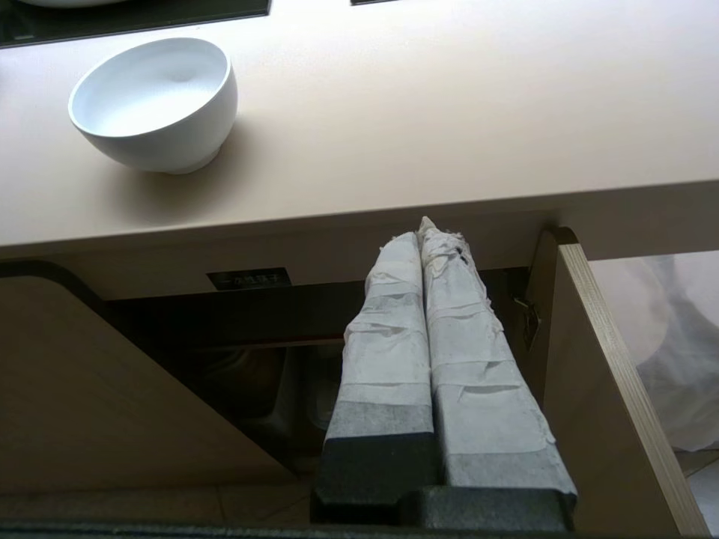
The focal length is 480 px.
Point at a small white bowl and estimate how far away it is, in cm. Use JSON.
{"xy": [155, 105], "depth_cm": 38.8}
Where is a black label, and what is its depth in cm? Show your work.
Location: (250, 279)
Opposite edges: (212, 282), (289, 276)
Apparent span = √((289 - 212)² + (282 - 276)²) = 77 px
Real span ≈ 6.9 cm
Distance from the camera = focal length × real span / apparent span = 480 × 6.9 / 77 = 43.0 cm
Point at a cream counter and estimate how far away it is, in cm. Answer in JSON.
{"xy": [499, 98], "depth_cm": 38.3}
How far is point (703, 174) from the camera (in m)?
0.325
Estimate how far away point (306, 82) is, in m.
0.413
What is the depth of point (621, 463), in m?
0.297
